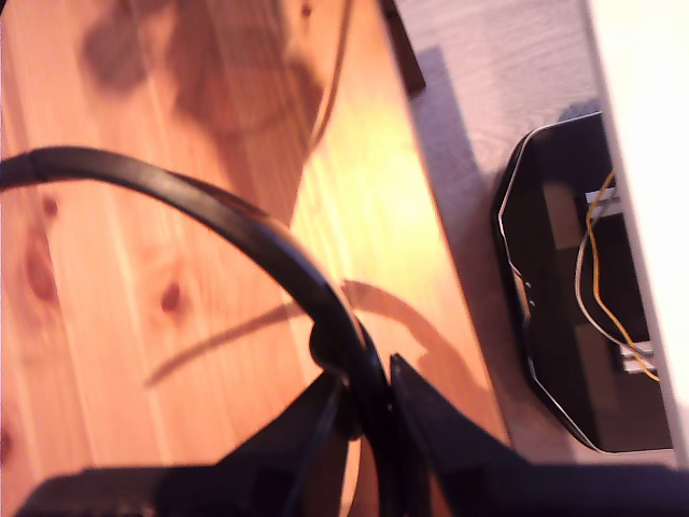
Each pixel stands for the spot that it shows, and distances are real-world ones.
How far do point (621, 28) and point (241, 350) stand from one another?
8.74 inches

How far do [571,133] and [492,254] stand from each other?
0.222m

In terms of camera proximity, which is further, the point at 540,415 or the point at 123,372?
the point at 540,415

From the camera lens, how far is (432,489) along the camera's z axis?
0.084m

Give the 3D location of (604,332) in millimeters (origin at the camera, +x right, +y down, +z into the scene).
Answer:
(352, 94, 682)

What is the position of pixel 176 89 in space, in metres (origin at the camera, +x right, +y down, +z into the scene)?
(-0.097, -0.096, 0.269)

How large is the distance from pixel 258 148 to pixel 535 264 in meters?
0.574

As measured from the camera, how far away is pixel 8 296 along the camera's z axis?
300 mm

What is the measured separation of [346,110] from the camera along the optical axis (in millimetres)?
238

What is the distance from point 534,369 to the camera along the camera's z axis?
72.2 centimetres

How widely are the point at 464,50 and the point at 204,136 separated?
722 millimetres

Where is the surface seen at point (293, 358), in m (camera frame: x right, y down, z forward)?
(-0.029, 0.046, 0.241)

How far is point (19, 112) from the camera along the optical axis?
30.4 centimetres

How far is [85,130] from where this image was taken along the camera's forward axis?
28.7 cm

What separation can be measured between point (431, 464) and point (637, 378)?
2.344 feet

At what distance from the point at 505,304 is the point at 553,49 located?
17.04 inches

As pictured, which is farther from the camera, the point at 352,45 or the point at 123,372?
the point at 123,372

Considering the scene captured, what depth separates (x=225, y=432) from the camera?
25.1 centimetres

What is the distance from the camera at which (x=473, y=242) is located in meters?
0.833

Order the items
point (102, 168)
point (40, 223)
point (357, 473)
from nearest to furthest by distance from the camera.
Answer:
point (102, 168)
point (357, 473)
point (40, 223)

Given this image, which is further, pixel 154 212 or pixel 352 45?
pixel 154 212

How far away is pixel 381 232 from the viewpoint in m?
0.229

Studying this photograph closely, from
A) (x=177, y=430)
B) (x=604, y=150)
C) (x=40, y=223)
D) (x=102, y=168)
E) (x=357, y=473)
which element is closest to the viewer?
(x=102, y=168)
